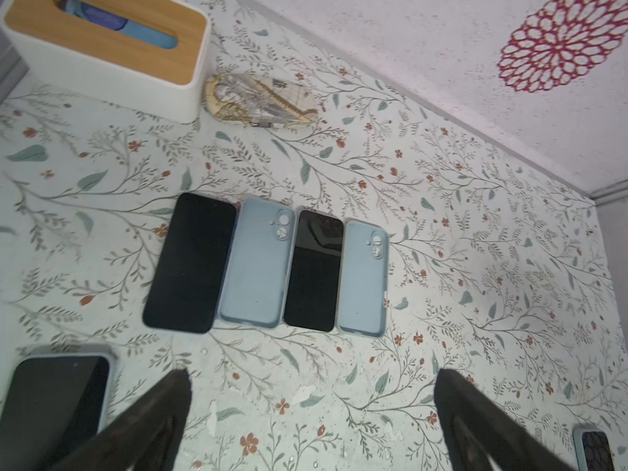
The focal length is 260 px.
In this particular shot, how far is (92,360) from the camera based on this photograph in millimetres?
243

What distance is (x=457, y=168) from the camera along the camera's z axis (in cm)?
52.5

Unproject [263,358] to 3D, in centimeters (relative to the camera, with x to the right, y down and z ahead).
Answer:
(-5.8, 13.3, 30.7)

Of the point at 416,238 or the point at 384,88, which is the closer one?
the point at 416,238

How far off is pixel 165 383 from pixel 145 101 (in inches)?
13.44

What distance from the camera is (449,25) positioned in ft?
1.51

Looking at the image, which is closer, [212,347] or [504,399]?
[212,347]

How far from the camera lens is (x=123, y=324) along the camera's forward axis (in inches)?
10.57

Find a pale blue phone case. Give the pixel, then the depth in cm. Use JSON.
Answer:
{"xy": [56, 403], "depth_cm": 22.7}

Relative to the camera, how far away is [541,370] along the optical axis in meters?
0.46

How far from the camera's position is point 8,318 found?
0.24 metres

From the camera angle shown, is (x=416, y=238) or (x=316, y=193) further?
(x=416, y=238)

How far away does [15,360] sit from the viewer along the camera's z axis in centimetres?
23.3

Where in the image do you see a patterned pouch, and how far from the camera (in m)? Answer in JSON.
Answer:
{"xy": [260, 102], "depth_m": 0.359}

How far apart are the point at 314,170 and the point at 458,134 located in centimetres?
35.9

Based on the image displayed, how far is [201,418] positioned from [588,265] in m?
0.81

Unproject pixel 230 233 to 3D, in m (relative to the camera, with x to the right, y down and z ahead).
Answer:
(-0.102, -0.002, 0.322)

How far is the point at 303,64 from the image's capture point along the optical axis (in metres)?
0.45

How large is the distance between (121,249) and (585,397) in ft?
2.52
